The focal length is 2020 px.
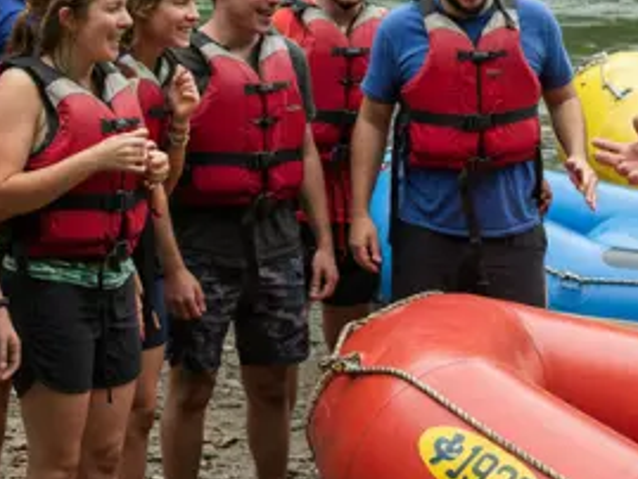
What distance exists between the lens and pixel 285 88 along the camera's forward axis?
4.59 m

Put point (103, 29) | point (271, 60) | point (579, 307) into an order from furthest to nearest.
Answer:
point (579, 307) → point (271, 60) → point (103, 29)

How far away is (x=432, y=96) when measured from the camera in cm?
487

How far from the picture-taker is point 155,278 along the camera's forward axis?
4249 millimetres

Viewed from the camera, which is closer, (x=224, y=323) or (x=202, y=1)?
(x=224, y=323)

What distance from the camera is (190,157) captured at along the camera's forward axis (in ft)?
15.0

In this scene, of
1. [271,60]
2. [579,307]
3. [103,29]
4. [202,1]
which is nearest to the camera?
[103,29]

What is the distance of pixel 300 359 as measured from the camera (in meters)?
4.69

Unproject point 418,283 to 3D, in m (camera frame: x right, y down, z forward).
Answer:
(0.25, 0.11, 4.97)

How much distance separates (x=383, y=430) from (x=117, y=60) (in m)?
0.94

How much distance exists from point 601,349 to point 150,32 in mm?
1346

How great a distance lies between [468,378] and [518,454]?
258mm

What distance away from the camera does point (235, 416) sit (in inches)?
232

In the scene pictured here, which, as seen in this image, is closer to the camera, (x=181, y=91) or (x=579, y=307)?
(x=181, y=91)

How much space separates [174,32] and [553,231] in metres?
2.46

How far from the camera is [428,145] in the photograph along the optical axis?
4891 mm

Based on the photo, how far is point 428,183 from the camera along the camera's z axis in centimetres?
497

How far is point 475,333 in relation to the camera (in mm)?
4445

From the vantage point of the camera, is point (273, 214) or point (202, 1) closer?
point (273, 214)

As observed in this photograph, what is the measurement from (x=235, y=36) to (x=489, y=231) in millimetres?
813

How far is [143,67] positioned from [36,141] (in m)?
0.48

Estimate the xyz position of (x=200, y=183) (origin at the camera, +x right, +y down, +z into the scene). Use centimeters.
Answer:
(-27, -13, 456)

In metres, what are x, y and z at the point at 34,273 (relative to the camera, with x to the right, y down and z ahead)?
(-0.56, 0.07, 3.95)
